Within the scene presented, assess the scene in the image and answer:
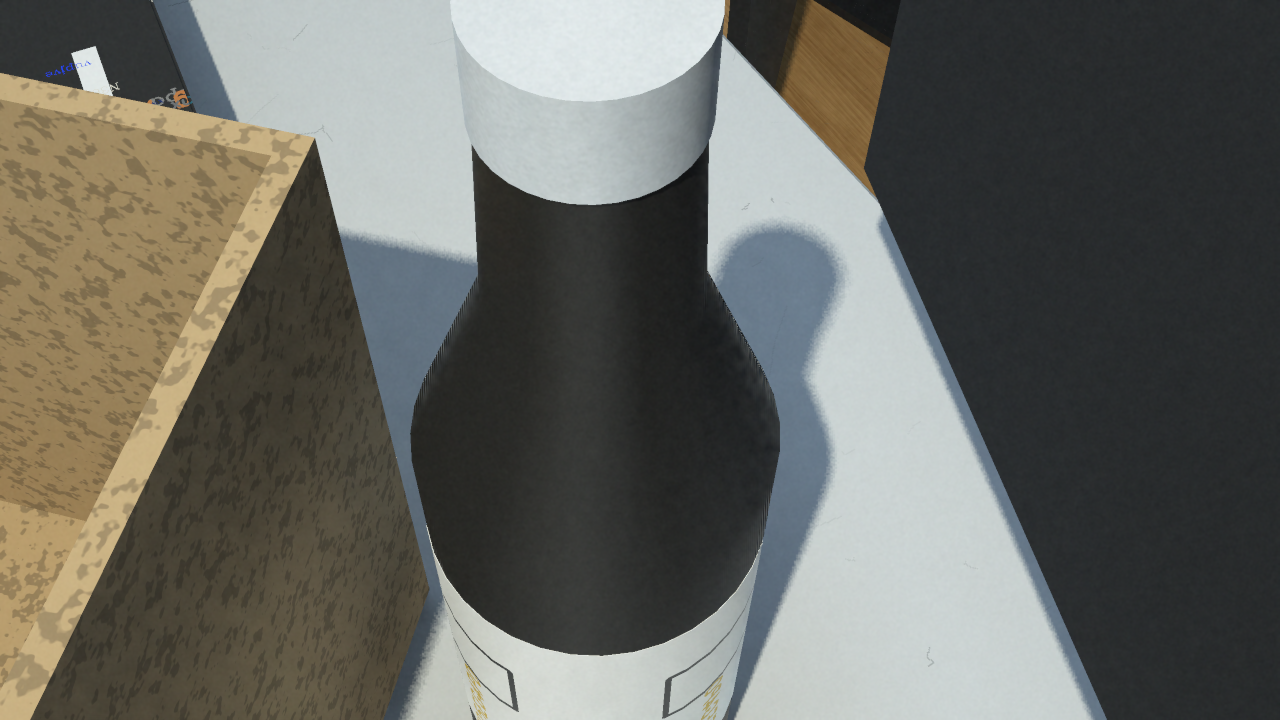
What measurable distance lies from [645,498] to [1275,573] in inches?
3.45

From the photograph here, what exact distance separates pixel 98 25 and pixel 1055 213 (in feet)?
0.986

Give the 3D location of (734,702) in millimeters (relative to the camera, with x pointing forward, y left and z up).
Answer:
(357, -23, -83)

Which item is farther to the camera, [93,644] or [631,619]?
[631,619]

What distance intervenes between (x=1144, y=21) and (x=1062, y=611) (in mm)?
119

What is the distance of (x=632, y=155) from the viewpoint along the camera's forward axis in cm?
16.1

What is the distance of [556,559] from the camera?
0.218 metres

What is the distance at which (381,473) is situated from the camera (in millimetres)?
305

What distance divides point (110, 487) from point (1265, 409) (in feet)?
0.505

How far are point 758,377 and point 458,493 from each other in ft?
0.164

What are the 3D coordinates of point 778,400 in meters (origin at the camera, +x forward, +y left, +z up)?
(0.404, -0.038, -0.011)

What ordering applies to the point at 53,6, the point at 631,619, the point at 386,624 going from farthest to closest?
the point at 53,6 → the point at 386,624 → the point at 631,619

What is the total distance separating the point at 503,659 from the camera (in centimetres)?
25.6

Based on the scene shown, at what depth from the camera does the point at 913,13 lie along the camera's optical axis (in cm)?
28.9

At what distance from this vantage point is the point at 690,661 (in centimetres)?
25.7

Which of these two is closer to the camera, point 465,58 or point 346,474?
point 465,58

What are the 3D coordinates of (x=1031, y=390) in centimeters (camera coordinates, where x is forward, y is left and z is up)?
(27.0, -7.2, -0.6)

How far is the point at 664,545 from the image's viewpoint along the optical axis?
219 mm

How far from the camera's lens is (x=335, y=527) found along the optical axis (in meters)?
0.281

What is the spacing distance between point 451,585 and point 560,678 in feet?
0.082

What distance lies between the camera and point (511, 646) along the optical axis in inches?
9.73

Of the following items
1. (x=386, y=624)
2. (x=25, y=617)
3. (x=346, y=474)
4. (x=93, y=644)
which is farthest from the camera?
(x=25, y=617)

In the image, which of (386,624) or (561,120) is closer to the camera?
(561,120)
